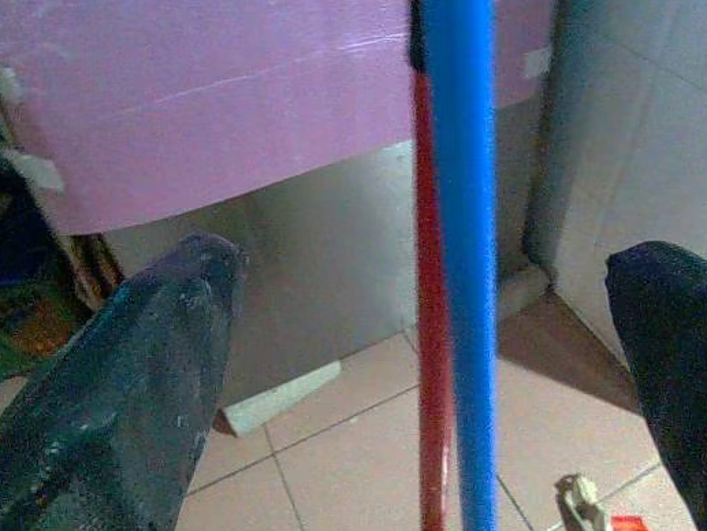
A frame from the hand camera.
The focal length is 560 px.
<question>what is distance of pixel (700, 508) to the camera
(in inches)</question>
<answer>3.0 in</answer>
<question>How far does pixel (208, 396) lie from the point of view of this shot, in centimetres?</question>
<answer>8.6 cm</answer>
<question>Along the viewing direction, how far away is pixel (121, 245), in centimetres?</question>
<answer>59.7 cm</answer>
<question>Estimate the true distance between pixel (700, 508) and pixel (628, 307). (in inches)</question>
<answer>1.2 in</answer>
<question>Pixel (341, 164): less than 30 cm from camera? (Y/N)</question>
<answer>N</answer>
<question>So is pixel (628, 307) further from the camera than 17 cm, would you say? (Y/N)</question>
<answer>N</answer>
